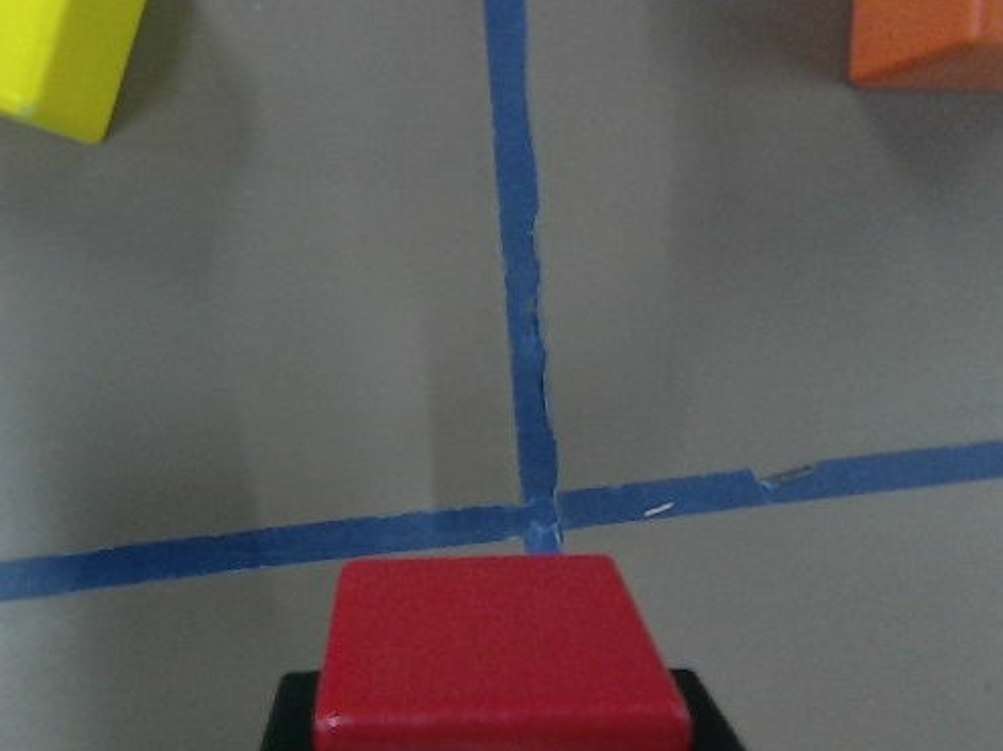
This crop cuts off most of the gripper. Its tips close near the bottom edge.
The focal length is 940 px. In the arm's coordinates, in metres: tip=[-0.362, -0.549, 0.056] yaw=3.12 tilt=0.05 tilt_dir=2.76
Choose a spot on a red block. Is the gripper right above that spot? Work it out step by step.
Red block: pixel (503, 727)
Spot straight below the gripper: (485, 721)
Offset right in the image ≈ -0.001 m
Offset up in the image ≈ 0.015 m
Image right, in the arm's axes = (cos(yaw), sin(yaw)) = (cos(3.12), sin(3.12)) = (-1.000, 0.022)
Image up, in the arm's axes = (-sin(yaw), cos(yaw)) = (-0.022, -1.000)
Move = offset right × image right + offset up × image up = -0.001 × (-1.000, 0.022) + 0.015 × (-0.022, -1.000) = (0.001, -0.015) m
Goal = tip + move = (-0.362, -0.549) + (0.001, -0.015) = (-0.361, -0.564) m
Length of the move = √(0.001² + (-0.015)²) = 0.015 m
Lined up (within 0.02 m)? 0.015 < 0.02, so yes
